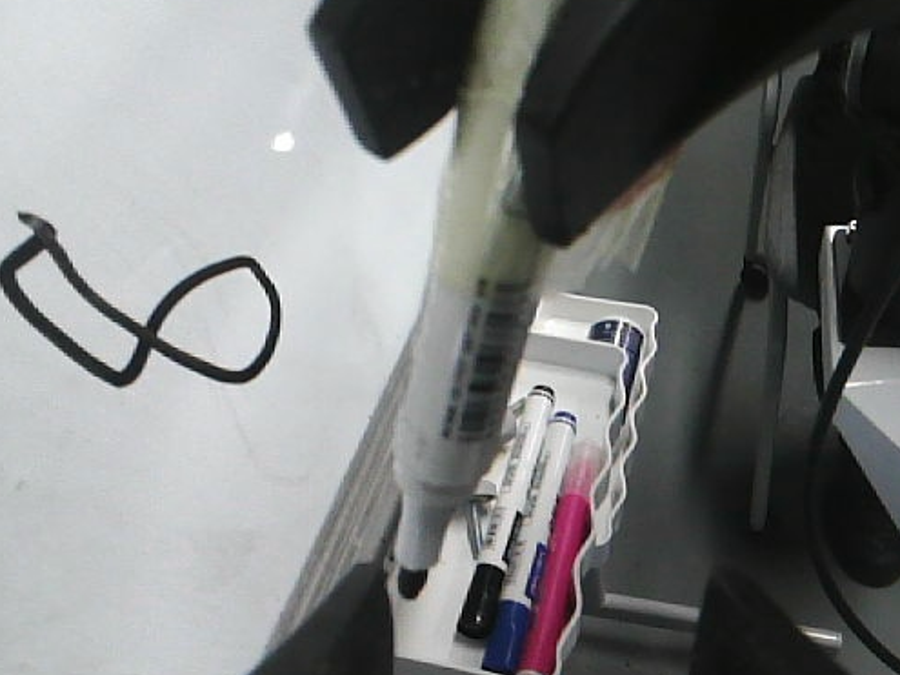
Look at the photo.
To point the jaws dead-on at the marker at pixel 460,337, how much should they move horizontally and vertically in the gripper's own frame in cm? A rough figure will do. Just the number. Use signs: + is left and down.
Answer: 1, -4
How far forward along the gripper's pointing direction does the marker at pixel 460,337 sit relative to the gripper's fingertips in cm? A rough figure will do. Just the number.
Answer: 1
